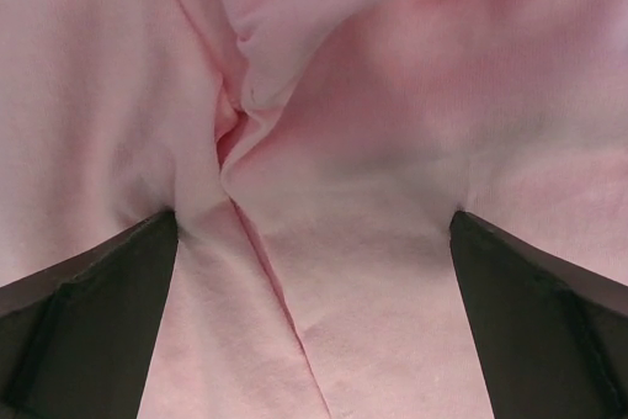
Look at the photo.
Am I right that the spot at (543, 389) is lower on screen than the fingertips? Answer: yes
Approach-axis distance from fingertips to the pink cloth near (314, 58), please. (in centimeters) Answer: 2.2 centimeters
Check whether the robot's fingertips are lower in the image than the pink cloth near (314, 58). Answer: yes
